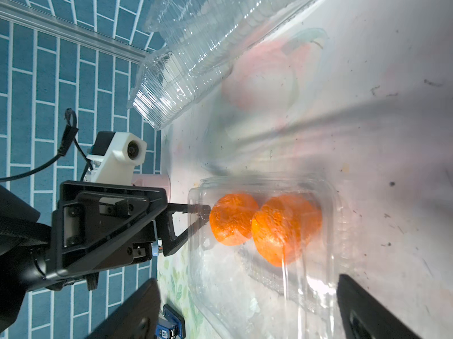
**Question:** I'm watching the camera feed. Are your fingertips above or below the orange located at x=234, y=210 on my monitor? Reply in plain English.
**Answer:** The fingertips appear below the orange located at x=234, y=210 in the camera image.

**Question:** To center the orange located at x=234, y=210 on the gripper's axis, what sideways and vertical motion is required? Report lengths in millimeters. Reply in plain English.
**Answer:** The in-plane displacement from the gripper axis to the orange located at x=234, y=210 amounts to 9 millimeters to the left and 22 millimeters down.

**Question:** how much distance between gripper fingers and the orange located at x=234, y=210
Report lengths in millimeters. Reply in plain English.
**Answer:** Right now, the orange located at x=234, y=210 is 89 millimeters from the gripper tips.

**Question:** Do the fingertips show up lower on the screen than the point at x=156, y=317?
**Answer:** No.

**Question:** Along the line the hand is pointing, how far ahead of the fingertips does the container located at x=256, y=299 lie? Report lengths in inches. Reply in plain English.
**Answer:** The along-axis distance from the fingertips to the container located at x=256, y=299 works out to 3.2 inches.

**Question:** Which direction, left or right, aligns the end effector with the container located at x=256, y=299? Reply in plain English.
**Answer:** For alignment with the container located at x=256, y=299, the direction of travel is right.

